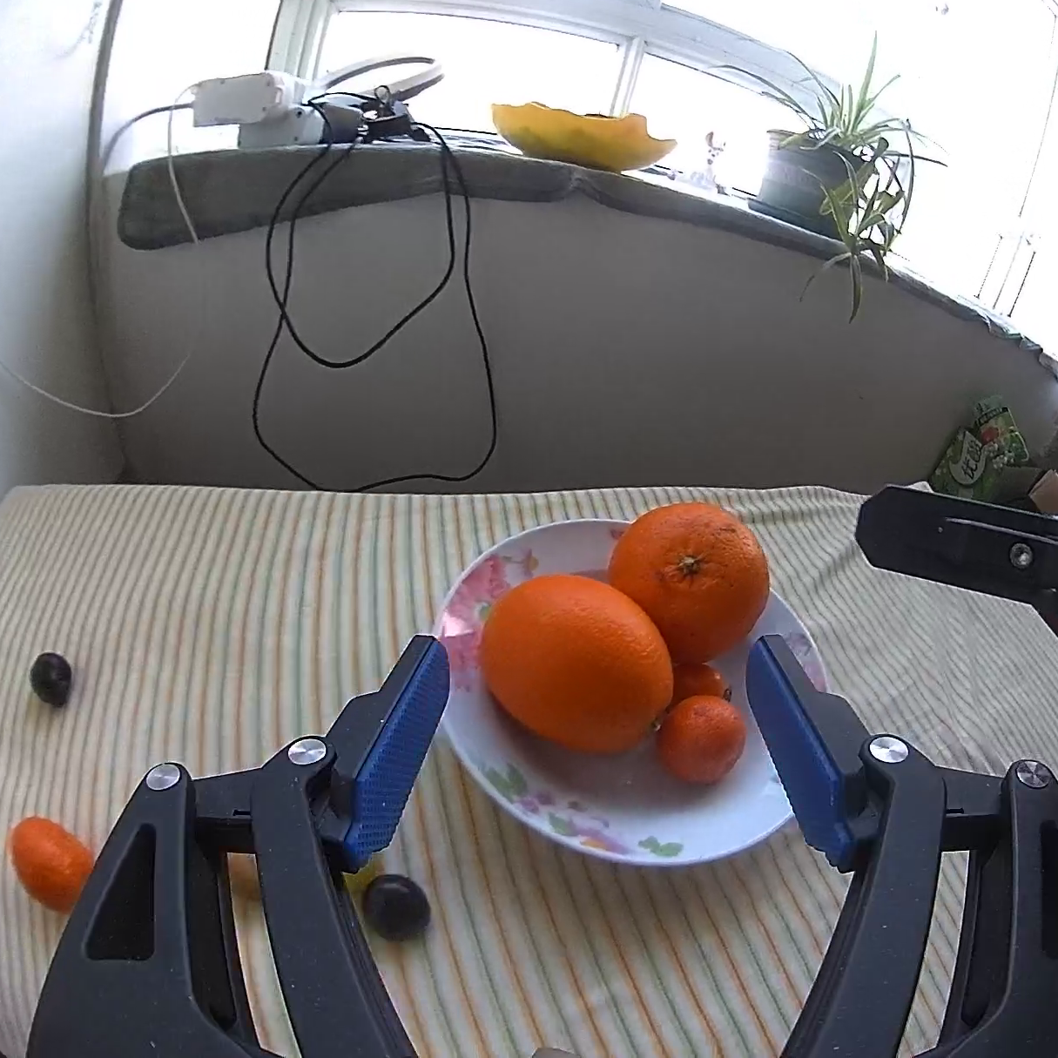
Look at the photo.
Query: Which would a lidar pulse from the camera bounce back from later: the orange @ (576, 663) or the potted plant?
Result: The potted plant.
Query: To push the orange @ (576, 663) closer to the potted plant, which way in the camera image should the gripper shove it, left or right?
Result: Right.
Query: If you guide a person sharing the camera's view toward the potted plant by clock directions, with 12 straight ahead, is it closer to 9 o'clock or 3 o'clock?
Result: 3 o'clock.
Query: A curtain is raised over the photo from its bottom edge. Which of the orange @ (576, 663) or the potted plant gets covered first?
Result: The orange.
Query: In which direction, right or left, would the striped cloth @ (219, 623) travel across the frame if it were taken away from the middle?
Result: Left.
